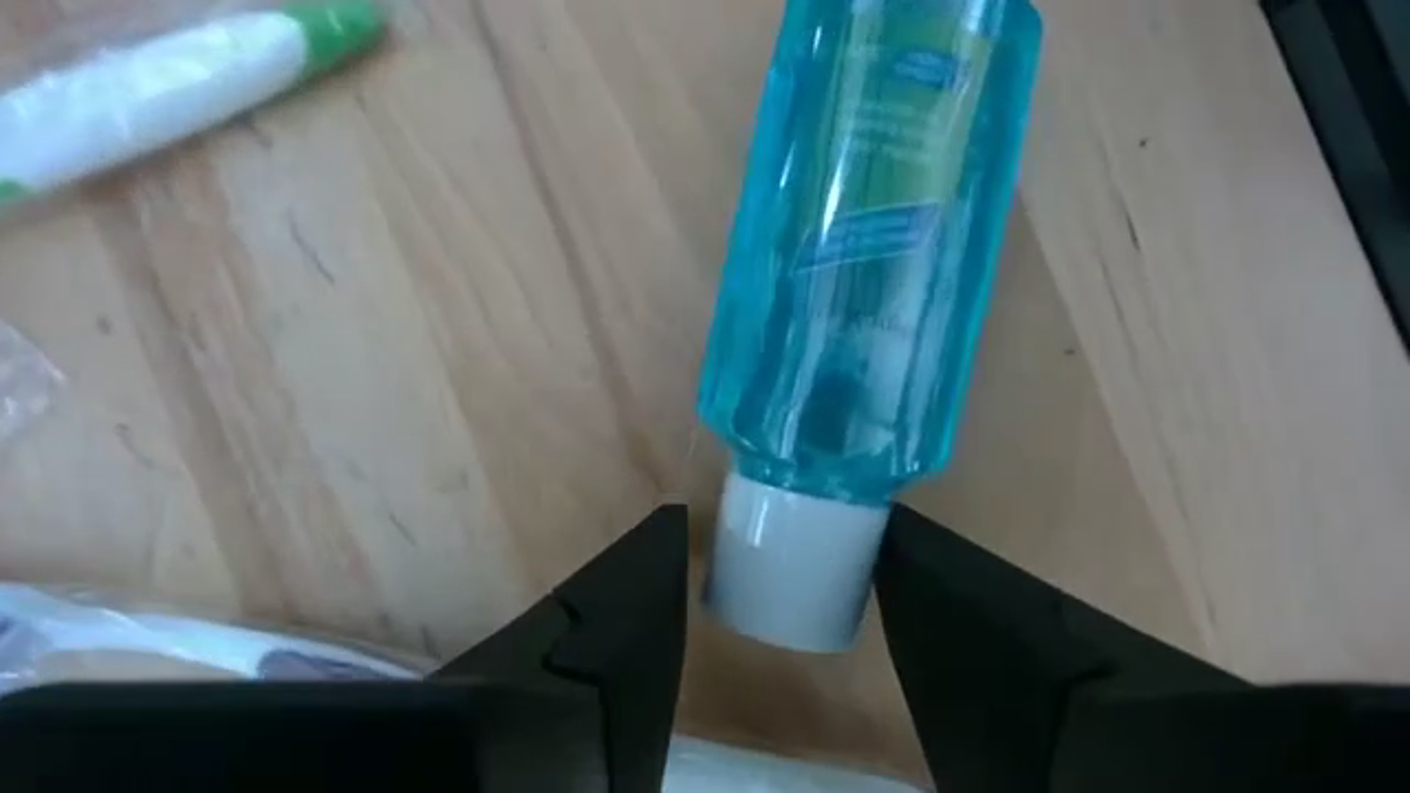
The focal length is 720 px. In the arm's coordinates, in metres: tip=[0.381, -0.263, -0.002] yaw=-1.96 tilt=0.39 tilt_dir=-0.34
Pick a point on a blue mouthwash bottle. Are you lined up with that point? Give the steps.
Blue mouthwash bottle: pixel (858, 243)
Where the gripper would land: (776, 527)
Gap right in the picture ≈ 0.008 m
Gap up in the picture ≈ 0.037 m
Picture right, in the arm's axes = (cos(yaw), sin(yaw)) = (cos(-1.96), sin(-1.96)) = (-0.379, -0.925)
Picture up, in the arm's axes = (-sin(yaw), cos(yaw)) = (0.925, -0.379)
Move = gap right × picture right + gap up × picture up = 0.008 × (-0.379, -0.925) + 0.037 × (0.925, -0.379) = (0.031, -0.021) m
New position = tip + move = (0.381, -0.263) + (0.031, -0.021) = (0.412, -0.284) m
Distance to move = √(0.031² + (-0.021)²) = 0.037 m
Lined up (within 0.02 m)? 0.037 ≥ 0.02, so no
